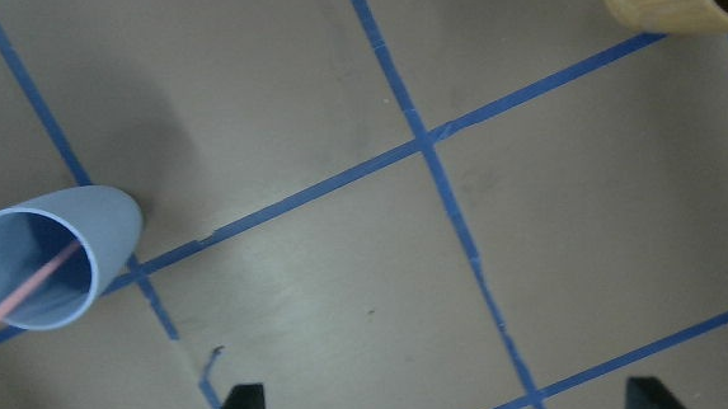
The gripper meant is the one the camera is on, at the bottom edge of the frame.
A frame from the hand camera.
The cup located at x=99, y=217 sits 29.9 cm from the gripper's fingertips.
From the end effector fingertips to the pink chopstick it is 31.8 cm.
